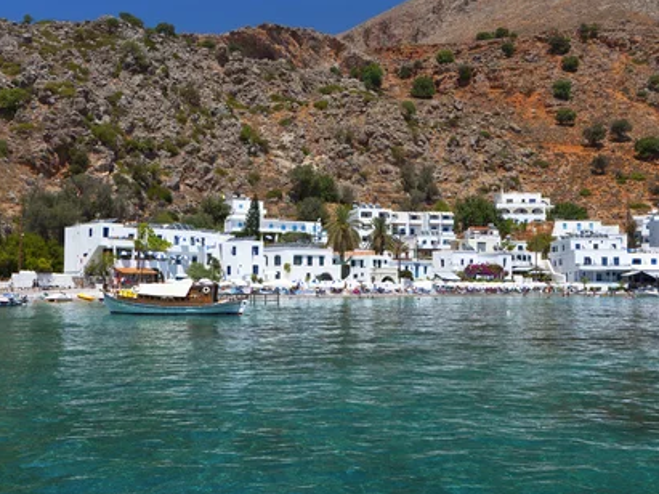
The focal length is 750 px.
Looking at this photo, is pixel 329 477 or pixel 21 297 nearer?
pixel 329 477

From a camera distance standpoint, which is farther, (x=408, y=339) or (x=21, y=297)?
(x=21, y=297)

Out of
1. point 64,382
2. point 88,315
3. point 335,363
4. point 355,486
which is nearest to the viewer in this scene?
point 355,486

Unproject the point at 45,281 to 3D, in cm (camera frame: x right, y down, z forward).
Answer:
(-2525, 308, 6660)

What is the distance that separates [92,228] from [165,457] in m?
60.1

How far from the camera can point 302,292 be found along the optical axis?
7138 cm

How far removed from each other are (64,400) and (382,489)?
33.4 ft

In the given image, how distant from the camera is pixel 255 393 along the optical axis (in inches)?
786

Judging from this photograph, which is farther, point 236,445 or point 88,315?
point 88,315

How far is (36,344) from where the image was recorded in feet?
102

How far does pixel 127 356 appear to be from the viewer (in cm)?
2769

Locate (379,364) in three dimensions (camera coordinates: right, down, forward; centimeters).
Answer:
(169, 402, 2566)

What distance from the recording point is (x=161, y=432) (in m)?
15.5

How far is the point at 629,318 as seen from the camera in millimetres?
48637

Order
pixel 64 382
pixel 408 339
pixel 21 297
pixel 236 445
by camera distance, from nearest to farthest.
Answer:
pixel 236 445 → pixel 64 382 → pixel 408 339 → pixel 21 297

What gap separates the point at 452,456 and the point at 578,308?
47.1 metres

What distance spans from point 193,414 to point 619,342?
22.7 meters

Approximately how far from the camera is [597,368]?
24960mm

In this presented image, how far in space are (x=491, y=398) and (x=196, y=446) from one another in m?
8.32

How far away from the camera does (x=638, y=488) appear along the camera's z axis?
12.1 metres

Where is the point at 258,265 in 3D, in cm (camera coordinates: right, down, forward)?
(-716, 188, 7612)

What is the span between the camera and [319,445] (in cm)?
1457

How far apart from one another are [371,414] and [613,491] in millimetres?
6559
